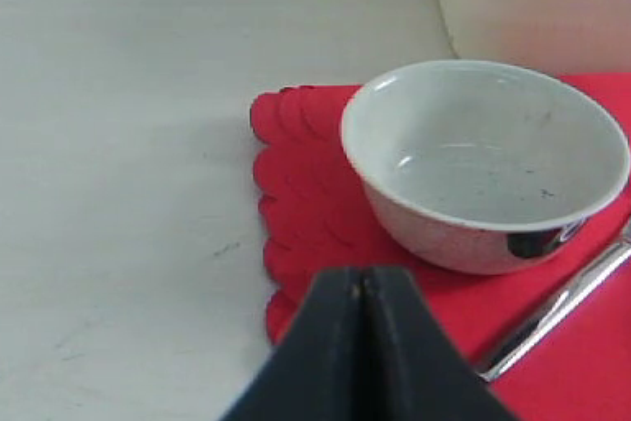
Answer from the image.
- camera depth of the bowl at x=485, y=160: 40.4 cm.
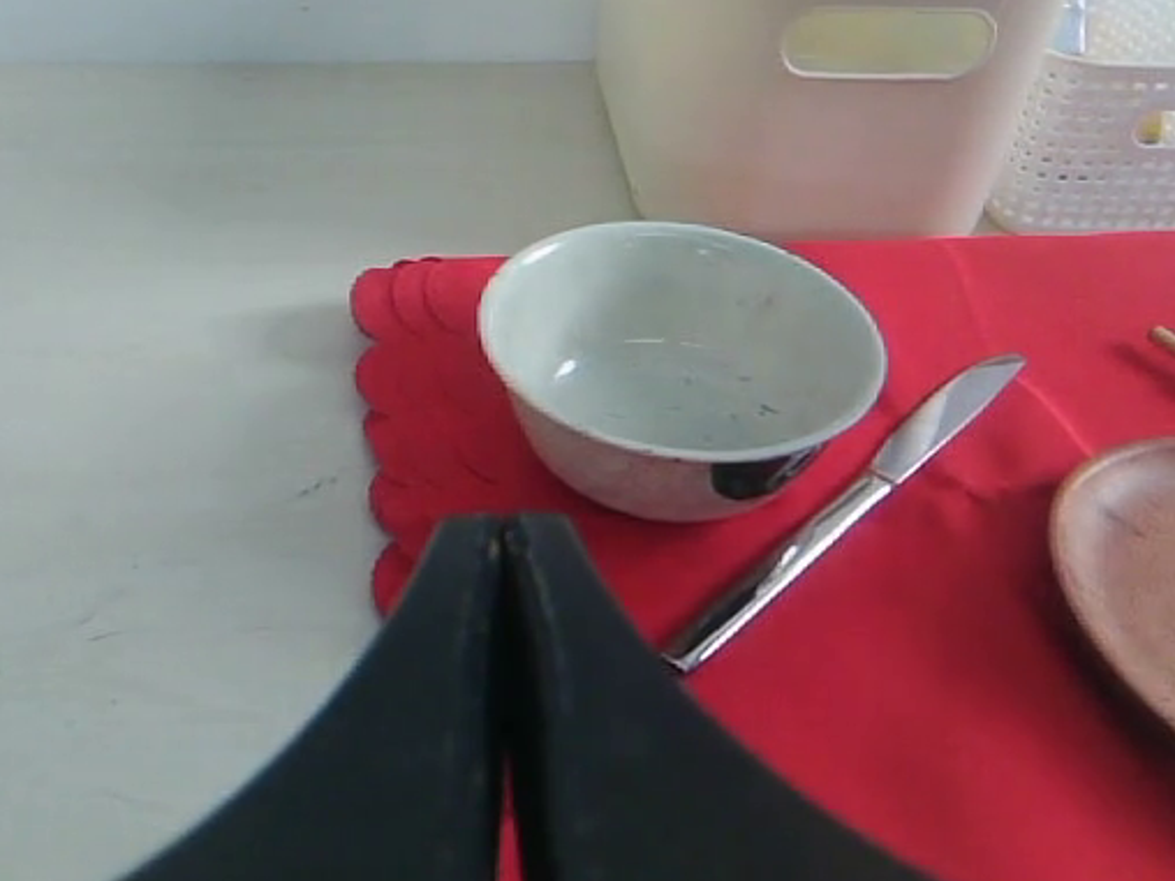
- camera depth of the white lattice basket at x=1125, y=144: 48.1 cm.
